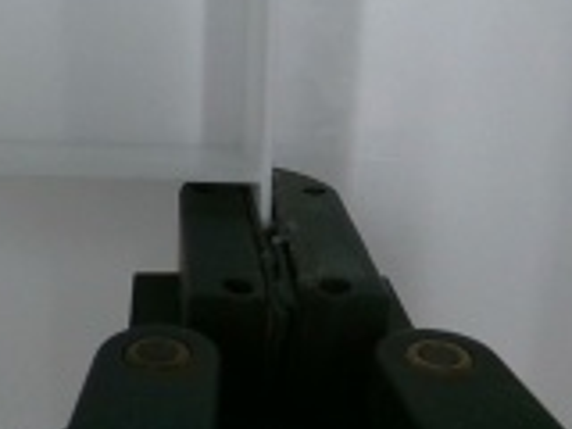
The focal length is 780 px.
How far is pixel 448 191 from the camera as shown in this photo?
6.74 inches

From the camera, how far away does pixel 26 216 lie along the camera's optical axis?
166 millimetres

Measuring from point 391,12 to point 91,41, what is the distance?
64mm

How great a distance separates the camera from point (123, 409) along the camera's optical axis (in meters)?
0.066

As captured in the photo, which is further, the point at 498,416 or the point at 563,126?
the point at 563,126

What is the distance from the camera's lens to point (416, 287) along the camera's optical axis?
0.572 feet

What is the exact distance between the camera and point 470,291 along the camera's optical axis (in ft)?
0.575

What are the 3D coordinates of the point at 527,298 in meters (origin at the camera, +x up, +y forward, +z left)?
(-0.018, 0.176, -0.051)

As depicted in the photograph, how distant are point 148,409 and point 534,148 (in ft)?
0.415

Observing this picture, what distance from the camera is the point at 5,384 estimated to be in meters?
0.172

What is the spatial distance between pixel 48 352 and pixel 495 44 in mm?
117

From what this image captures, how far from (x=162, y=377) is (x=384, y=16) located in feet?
0.375

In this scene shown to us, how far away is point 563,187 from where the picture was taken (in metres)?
0.173

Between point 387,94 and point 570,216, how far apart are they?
4.7 centimetres

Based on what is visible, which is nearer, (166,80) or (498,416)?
(498,416)

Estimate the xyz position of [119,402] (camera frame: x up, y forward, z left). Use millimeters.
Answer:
(-16, 66, 14)

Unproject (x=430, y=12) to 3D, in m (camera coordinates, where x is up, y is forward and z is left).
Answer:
(0.042, 0.165, -0.029)

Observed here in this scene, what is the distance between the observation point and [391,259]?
17.3 cm

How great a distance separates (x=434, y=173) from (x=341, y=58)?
0.031 m

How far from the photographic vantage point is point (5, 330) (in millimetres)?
170
